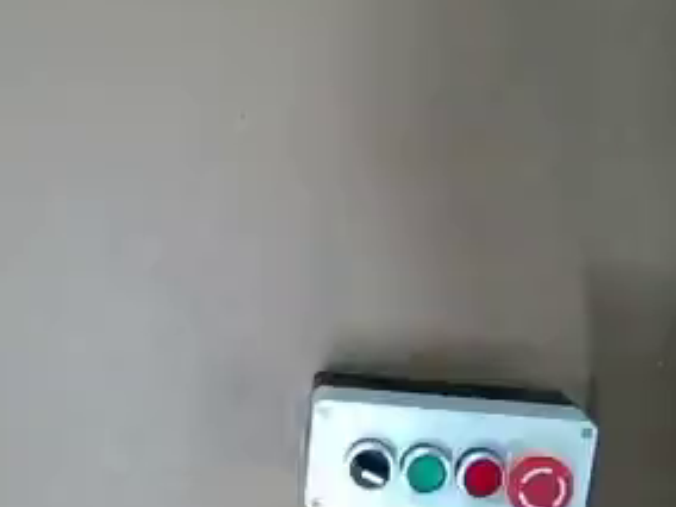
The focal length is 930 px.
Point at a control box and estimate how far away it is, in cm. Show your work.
Pixel: (451, 453)
Opposite edges: (306, 438), (593, 464)
Apparent size = √((593 − 306)² + (464 − 438)²) = 288 px
True size ≈ 17.3 cm
Distance = focal length × true size / apparent size = 930 × 17.3 / 288 = 55.9 cm
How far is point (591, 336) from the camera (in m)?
0.607
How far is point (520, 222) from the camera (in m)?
0.592
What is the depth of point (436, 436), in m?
0.549
